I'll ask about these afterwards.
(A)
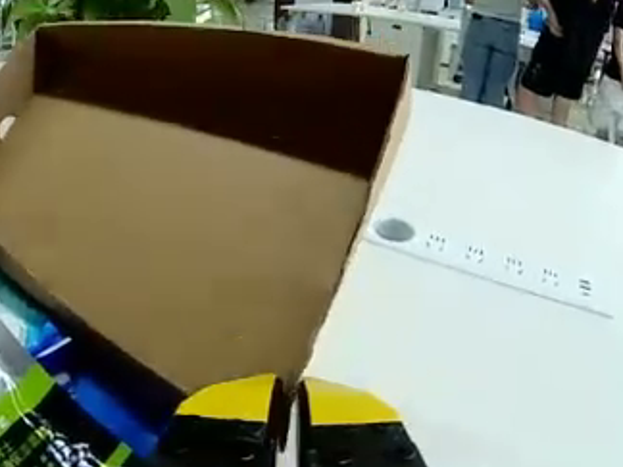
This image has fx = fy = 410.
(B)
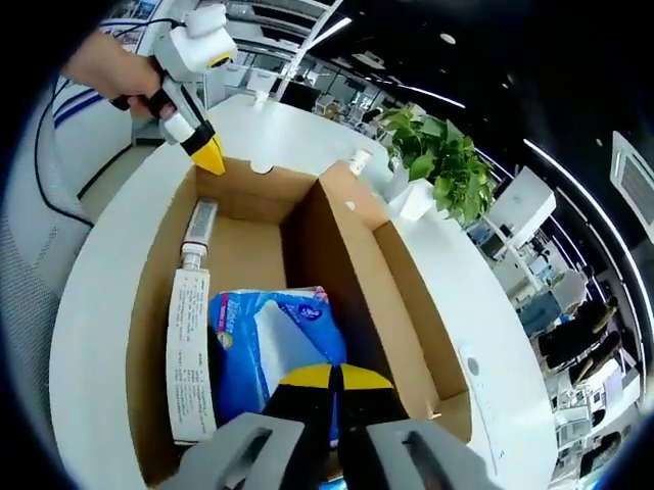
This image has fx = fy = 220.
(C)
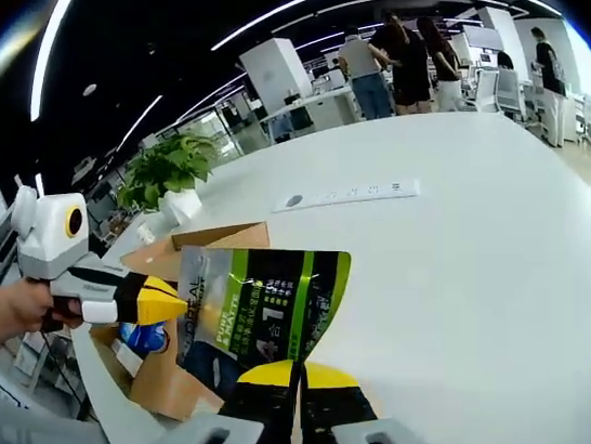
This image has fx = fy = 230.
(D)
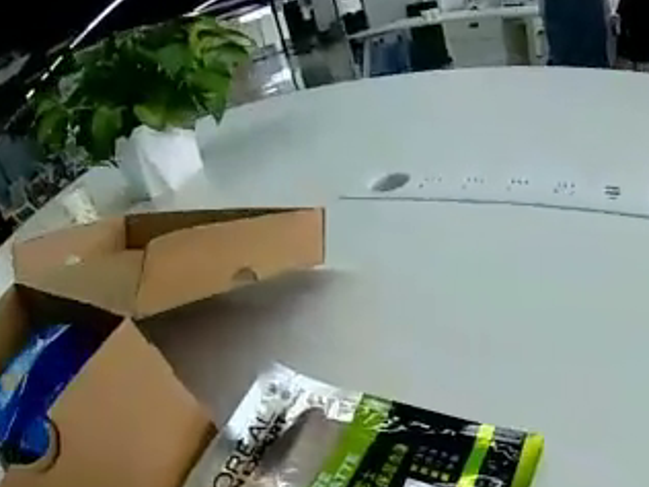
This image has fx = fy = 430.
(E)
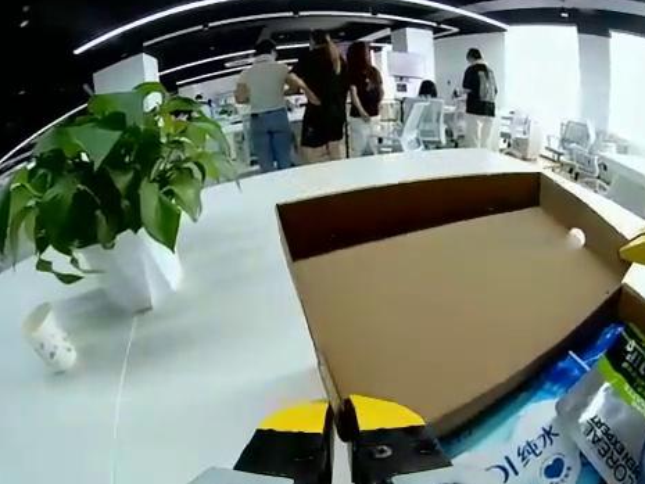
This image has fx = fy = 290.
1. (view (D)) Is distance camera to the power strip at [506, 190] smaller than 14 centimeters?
no
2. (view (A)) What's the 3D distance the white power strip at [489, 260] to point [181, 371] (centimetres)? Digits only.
32
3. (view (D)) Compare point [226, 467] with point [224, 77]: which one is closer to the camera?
point [226, 467]
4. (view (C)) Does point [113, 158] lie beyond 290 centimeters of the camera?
yes
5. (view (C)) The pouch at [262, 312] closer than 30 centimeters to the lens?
yes
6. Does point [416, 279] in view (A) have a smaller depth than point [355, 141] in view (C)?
yes
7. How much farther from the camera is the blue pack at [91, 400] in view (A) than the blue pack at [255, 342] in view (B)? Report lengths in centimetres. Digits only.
5
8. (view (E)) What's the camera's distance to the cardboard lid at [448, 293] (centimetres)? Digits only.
19
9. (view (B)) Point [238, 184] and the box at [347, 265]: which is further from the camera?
point [238, 184]
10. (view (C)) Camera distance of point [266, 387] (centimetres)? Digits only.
7
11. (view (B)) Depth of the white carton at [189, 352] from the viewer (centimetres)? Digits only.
10
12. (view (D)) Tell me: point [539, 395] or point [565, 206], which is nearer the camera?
point [539, 395]
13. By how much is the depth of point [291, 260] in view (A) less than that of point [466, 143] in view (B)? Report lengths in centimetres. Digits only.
21
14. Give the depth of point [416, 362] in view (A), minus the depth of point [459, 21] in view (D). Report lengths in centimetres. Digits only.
-243
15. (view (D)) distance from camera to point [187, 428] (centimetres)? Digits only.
21
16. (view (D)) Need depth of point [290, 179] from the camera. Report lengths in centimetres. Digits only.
54
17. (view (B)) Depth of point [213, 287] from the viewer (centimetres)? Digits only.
19
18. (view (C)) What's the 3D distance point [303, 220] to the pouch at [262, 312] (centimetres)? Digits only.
29
